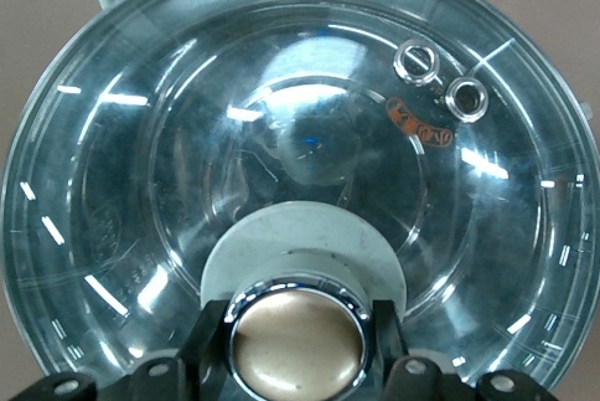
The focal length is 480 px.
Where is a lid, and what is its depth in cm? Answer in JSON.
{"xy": [301, 163], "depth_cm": 20.5}
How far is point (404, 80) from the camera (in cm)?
19.5
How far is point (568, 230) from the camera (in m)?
0.20
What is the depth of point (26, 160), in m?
0.18
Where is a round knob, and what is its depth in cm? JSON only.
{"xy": [299, 353], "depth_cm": 13.8}
